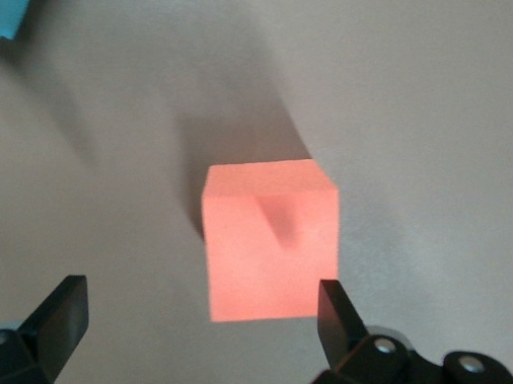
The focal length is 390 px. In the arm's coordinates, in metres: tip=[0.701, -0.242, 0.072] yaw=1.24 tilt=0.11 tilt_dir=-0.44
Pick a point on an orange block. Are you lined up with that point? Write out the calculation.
Orange block: pixel (269, 212)
Going straight down, the gripper lands at: (206, 280)
Error right in the picture: about 0.029 m
Error up in the picture: about 0.032 m
Picture right, in the arm's axes = (cos(yaw), sin(yaw)) = (cos(1.24), sin(1.24)) = (0.325, 0.946)
Picture up, in the arm's axes = (-sin(yaw), cos(yaw)) = (-0.946, 0.325)
Move = error right * picture right + error up * picture up = 0.029 * (0.325, 0.946) + 0.032 * (-0.946, 0.325) = (-0.021, 0.038) m
New position = tip + move = (0.701, -0.242) + (-0.021, 0.038) = (0.680, -0.204) m
Distance to move = sqrt((-0.021)^2 + 0.038^2) = 0.043 m
Lined up (within 0.02 m)? 0.043 >= 0.02, so no
